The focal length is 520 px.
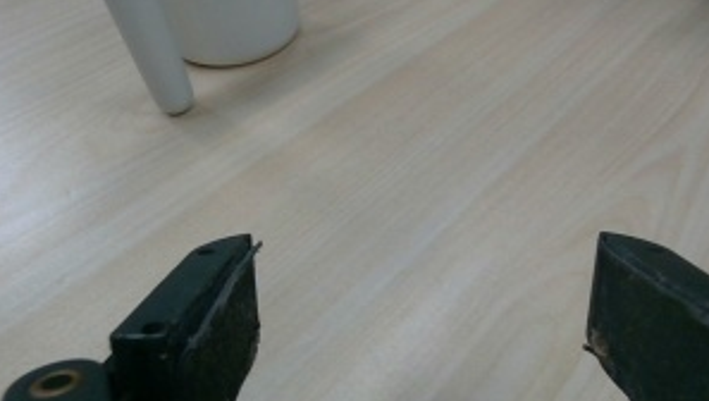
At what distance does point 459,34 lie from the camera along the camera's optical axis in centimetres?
28.3

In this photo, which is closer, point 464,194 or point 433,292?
point 433,292

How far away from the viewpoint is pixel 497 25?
28.9 cm

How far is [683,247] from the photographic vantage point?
0.174 metres

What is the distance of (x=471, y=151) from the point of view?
0.700 feet

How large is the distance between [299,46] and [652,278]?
233 millimetres

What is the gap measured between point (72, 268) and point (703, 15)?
1.132ft

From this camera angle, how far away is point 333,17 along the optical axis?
29.8 centimetres

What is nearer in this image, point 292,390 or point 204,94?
point 292,390

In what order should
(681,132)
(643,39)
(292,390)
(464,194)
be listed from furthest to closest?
(643,39) → (681,132) → (464,194) → (292,390)

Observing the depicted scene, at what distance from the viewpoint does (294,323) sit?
6.31 inches

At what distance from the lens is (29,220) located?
0.651ft

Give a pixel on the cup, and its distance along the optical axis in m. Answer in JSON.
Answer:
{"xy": [227, 1], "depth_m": 0.236}

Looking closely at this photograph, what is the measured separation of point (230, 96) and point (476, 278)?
0.146 meters

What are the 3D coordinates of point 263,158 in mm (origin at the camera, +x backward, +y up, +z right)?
(-215, 17, -37)

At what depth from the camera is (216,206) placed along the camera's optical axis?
19.8 centimetres

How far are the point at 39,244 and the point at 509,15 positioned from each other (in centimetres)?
25.9

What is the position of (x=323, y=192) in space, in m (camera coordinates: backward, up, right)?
(-0.200, 0.003, -0.012)
